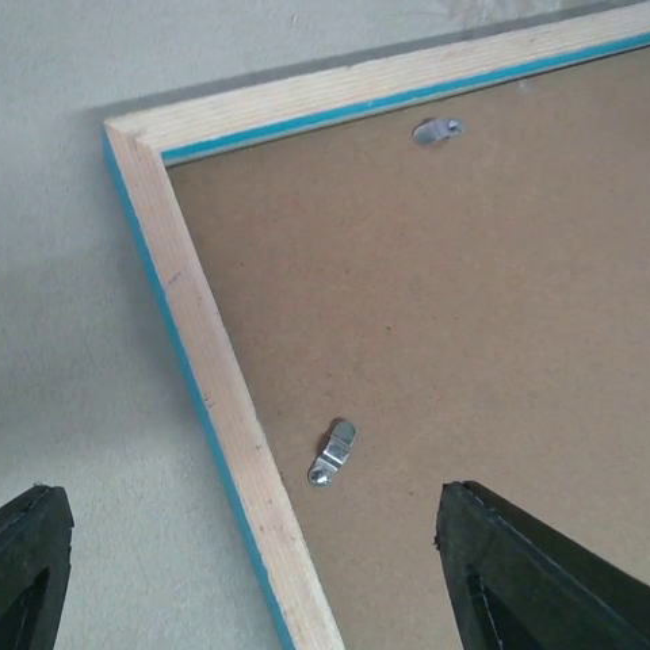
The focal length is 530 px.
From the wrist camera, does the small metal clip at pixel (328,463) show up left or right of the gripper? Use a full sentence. Measured against the claw, the small metal clip at pixel (328,463) lies right.
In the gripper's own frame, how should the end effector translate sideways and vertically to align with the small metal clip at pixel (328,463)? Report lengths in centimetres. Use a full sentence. It's 2.6 cm right and 4.8 cm down in the gripper's frame.
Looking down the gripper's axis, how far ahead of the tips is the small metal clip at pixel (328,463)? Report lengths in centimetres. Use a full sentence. Measured along the approach axis, the fingertips are short of the small metal clip at pixel (328,463) by 7.1 cm.
